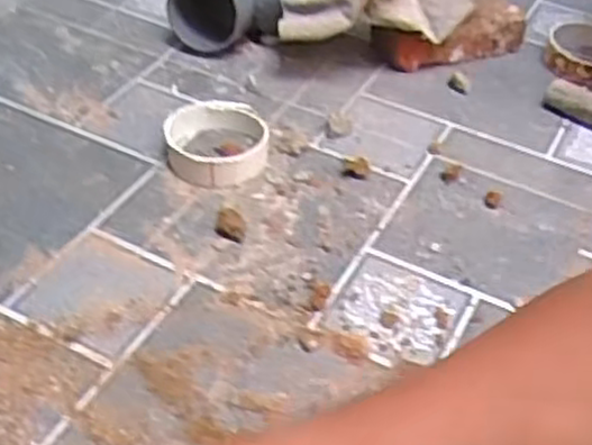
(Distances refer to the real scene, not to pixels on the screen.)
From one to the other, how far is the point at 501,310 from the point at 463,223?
0.097 meters

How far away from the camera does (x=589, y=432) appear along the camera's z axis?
31.6 cm

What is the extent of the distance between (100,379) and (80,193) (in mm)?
191

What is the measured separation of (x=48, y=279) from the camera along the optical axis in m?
0.637

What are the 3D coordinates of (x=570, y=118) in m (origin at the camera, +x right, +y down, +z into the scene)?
(0.276, -0.105, 0.831)

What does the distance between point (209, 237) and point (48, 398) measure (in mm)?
182

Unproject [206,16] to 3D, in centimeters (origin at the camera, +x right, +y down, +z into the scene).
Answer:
(-9.2, -21.1, 85.6)

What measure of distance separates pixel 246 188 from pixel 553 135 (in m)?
0.318

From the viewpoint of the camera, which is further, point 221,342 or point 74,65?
point 74,65

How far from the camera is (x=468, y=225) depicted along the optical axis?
0.706 metres

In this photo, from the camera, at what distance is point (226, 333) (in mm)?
605

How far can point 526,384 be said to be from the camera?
326mm

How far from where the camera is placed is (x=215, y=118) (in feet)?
2.531

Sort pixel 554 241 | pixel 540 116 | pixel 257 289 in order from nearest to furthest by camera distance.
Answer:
pixel 257 289
pixel 554 241
pixel 540 116

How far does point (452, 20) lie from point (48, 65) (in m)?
0.411

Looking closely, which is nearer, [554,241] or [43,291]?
[43,291]

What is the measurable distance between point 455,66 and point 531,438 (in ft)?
2.042

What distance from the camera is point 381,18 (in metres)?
0.814

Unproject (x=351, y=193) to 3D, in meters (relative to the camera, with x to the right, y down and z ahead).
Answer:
(0.048, -0.025, 0.723)

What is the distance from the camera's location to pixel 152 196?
71.4cm

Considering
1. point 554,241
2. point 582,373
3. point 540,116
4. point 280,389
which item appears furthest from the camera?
point 540,116

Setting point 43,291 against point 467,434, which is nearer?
point 467,434

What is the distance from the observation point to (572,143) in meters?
0.806
